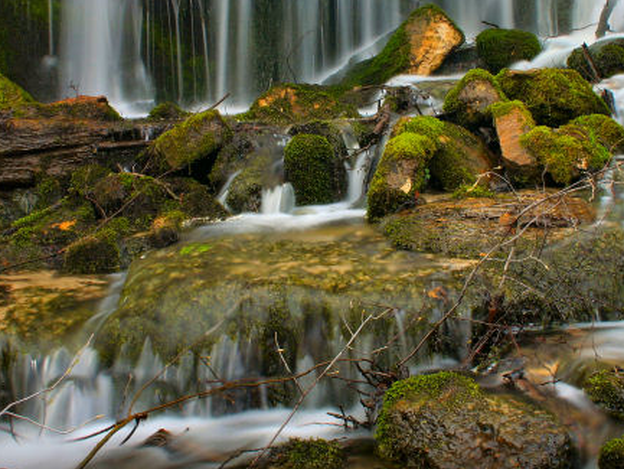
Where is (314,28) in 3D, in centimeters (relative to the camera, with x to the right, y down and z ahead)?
(7, -461, 1316)

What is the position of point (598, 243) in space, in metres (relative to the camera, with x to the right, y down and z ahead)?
(2.28, 0.06, 4.80)

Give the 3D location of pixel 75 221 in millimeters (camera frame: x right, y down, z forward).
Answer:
(-2590, -159, 6755)

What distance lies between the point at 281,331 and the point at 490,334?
4.50 feet

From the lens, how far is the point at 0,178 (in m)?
7.49

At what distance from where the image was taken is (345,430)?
3551 mm

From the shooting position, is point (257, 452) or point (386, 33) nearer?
point (257, 452)

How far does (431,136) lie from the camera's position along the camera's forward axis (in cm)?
657

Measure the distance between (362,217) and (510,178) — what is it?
1658 mm

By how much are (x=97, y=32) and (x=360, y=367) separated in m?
11.7

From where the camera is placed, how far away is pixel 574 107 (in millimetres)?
7149

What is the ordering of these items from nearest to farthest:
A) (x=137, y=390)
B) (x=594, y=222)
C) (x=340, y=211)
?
(x=137, y=390) → (x=594, y=222) → (x=340, y=211)

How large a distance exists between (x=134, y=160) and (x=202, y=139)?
98 centimetres

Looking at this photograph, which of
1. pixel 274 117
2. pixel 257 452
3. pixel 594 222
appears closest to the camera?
pixel 257 452

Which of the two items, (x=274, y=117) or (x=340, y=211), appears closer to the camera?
(x=340, y=211)

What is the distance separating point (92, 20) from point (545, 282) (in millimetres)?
11785

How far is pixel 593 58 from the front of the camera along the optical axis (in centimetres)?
912

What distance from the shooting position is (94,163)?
25.5ft

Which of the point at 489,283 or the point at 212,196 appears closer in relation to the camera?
the point at 489,283

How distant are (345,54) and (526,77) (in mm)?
6140

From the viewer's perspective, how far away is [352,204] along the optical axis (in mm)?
6934

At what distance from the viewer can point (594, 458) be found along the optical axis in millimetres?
3139

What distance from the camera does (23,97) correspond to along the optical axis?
10177 millimetres
